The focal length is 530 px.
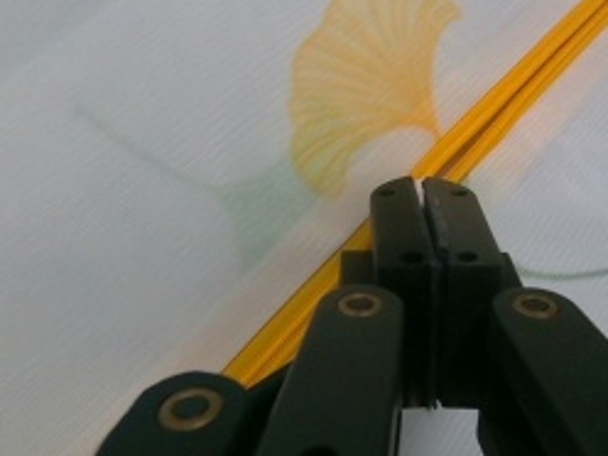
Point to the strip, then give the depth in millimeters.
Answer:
[547, 55], 136 millimeters

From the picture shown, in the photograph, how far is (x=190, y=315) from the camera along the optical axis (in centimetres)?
10.2

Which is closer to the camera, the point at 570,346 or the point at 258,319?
the point at 570,346

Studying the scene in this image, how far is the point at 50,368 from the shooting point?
9.6 centimetres

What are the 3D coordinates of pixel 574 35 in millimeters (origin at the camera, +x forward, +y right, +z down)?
(140, 76, -54)

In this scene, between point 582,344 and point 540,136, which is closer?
point 582,344

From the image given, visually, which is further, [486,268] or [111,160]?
[111,160]

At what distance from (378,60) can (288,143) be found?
0.104 feet

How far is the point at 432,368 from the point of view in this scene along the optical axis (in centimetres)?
8.1

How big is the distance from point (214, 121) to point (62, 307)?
4.5 cm

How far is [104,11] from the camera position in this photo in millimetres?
116

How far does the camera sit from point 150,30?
11.7cm

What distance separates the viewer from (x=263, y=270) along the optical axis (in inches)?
4.18

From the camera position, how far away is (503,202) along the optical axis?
0.395 ft

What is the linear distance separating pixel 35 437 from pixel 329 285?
0.182ft

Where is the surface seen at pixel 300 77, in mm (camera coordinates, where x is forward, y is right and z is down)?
(120, 0, -33)

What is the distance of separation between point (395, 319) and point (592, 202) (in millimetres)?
86

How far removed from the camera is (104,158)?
10.7 centimetres
